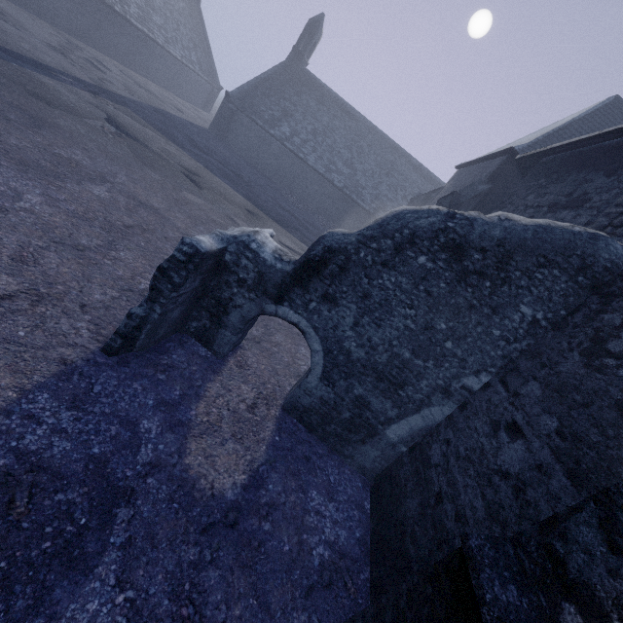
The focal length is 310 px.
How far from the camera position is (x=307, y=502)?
4023mm

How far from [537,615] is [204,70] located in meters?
44.1

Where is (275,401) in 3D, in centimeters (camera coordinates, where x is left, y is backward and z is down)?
(59, -515, 149)

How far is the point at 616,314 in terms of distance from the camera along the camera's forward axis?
3.23 metres

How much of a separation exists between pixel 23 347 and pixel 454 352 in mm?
5099

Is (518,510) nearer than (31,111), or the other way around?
(518,510)

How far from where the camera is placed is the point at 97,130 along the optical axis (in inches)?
385

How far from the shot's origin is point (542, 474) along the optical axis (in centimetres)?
282

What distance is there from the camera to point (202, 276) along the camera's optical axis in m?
4.36

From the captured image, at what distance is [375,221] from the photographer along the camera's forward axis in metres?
4.22

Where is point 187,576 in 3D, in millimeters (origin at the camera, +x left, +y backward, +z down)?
(1076, -2701, 2300)

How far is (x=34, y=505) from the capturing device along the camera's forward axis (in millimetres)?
2459

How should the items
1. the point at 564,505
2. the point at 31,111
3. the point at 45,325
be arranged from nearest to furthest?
the point at 564,505
the point at 45,325
the point at 31,111

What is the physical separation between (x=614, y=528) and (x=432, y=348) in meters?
2.98

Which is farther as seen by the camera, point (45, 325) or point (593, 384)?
point (45, 325)

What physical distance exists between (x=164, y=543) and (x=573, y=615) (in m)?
2.94

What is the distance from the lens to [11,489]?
2.45 metres

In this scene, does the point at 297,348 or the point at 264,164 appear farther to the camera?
the point at 264,164

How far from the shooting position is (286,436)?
15.4ft

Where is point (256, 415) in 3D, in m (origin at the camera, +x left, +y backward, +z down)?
(0.82, -4.65, 1.55)

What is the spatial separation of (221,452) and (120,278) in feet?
10.8

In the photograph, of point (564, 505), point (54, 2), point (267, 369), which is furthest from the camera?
point (54, 2)

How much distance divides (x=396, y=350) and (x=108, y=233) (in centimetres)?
565
